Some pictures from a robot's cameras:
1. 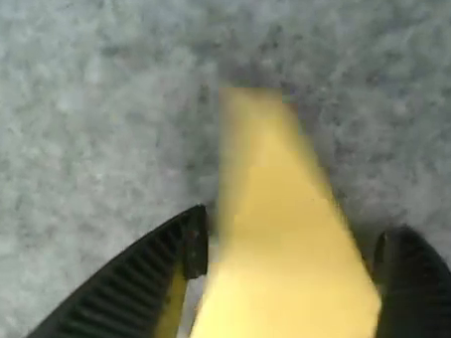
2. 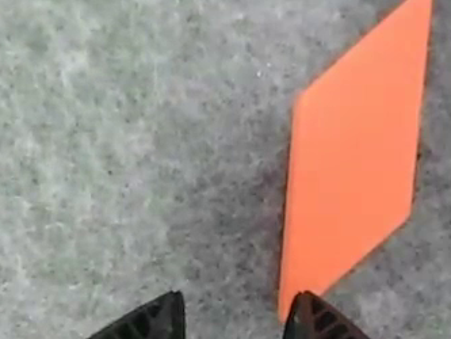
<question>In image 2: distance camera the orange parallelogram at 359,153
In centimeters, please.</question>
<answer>12.8 centimetres</answer>
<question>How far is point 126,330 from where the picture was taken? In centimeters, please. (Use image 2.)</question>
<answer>11.2 centimetres</answer>
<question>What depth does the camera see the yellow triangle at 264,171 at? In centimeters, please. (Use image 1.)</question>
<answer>10.7 centimetres</answer>
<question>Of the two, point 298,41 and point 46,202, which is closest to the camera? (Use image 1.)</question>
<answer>point 298,41</answer>
